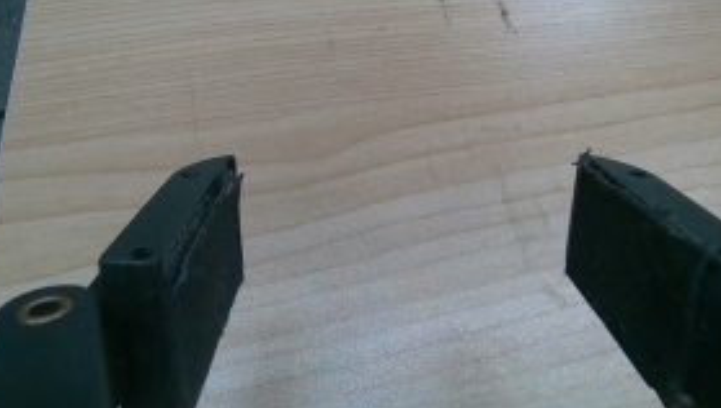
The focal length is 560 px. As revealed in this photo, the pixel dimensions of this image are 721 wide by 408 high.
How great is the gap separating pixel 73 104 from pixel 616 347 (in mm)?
174

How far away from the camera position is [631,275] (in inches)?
3.43

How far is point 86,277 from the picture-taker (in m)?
0.150

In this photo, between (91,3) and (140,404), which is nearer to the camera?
(140,404)

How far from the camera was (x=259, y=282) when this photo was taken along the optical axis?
152 millimetres

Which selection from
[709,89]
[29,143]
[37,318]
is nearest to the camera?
[37,318]

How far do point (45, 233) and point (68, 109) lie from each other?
4.4 cm

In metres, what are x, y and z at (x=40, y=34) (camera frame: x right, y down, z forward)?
(-0.113, -0.059, 0.189)

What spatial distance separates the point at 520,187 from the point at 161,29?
0.438 ft

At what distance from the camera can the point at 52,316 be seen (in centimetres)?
6.5

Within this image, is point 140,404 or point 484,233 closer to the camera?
point 140,404

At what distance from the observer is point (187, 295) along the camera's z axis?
75mm

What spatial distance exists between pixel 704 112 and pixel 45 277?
20.7 cm

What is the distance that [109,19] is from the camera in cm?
19.4

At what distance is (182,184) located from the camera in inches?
3.46

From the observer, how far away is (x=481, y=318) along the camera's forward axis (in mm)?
149

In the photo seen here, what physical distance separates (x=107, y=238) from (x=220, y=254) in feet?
0.263

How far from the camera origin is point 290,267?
0.506 ft

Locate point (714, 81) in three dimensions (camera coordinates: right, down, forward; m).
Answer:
(0.121, -0.042, 0.191)

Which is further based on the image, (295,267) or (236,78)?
(236,78)

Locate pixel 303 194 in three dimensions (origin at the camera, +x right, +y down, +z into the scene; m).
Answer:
(-0.017, -0.003, 0.164)

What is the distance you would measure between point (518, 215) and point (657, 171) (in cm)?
4.7

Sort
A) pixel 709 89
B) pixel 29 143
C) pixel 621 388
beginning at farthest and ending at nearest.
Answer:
pixel 709 89
pixel 29 143
pixel 621 388
